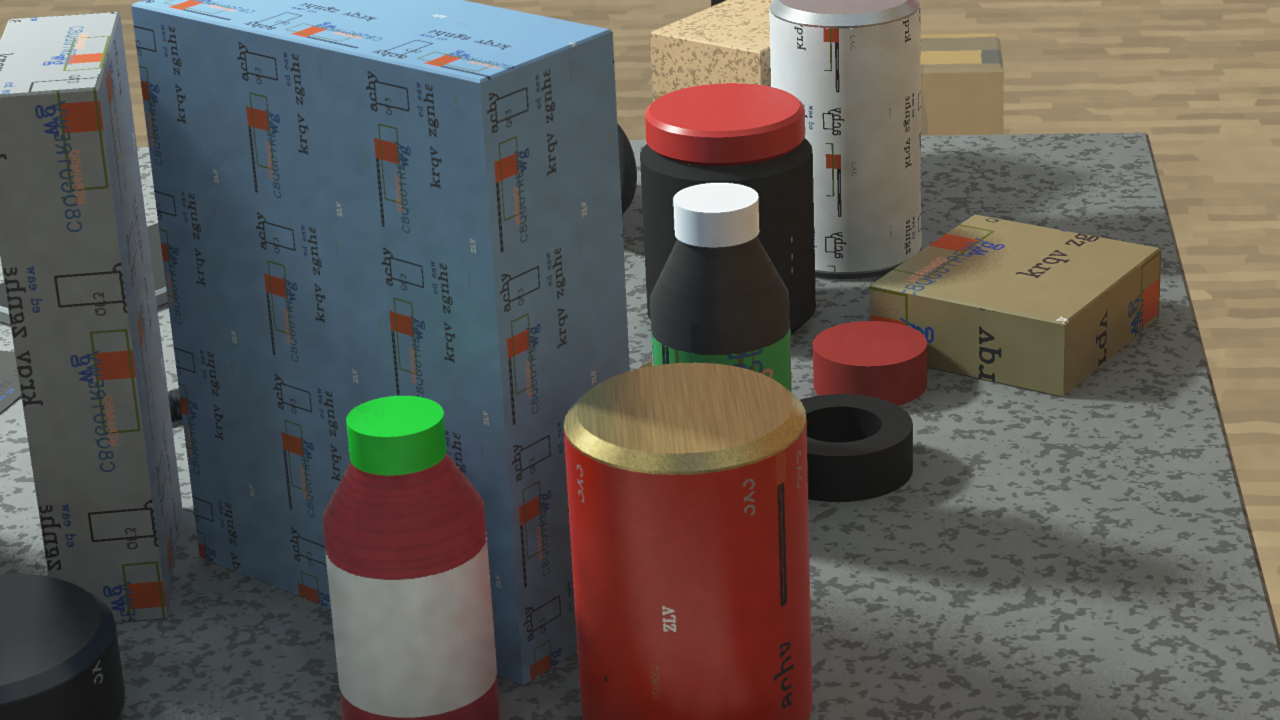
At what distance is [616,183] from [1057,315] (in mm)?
271

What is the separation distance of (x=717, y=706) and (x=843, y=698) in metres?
0.066

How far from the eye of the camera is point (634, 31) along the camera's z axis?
14.586 ft

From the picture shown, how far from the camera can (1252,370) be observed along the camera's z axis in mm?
3105

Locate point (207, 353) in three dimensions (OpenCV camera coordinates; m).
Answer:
(-0.150, -0.002, 0.939)

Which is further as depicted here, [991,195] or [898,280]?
[991,195]

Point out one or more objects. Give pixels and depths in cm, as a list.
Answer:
- cap (871, 361): 107.3 cm
- box (386, 266): 86.2 cm

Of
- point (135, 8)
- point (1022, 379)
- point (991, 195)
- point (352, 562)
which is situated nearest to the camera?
point (352, 562)

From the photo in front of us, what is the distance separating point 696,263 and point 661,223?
6.96 inches

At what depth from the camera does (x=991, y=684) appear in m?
0.878

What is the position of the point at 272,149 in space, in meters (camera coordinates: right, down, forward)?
(-0.120, -0.068, 0.878)

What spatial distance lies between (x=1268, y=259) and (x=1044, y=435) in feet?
8.054

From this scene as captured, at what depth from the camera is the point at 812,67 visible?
116.4 centimetres

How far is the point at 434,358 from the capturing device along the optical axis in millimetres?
862

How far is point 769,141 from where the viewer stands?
1.102 m

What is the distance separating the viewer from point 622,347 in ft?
2.918

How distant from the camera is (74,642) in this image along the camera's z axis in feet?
2.818

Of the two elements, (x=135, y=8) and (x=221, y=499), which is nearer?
(x=135, y=8)
